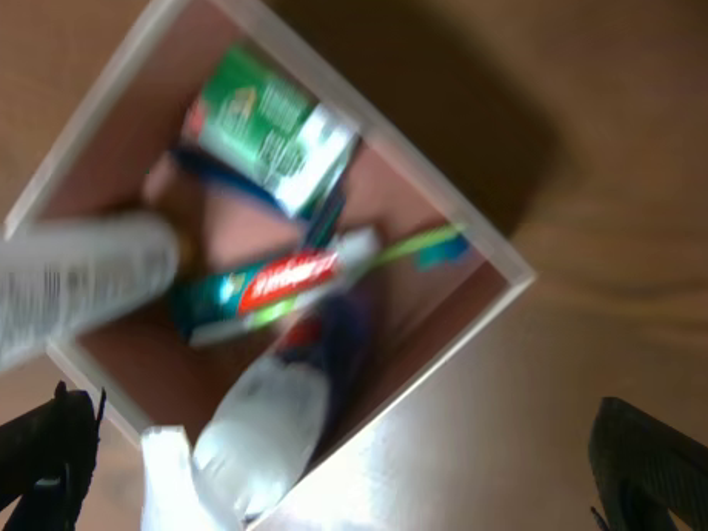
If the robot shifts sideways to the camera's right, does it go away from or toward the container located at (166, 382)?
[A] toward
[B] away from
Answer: [B] away from
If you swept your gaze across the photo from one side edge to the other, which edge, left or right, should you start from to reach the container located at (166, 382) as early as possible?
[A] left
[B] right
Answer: [A] left
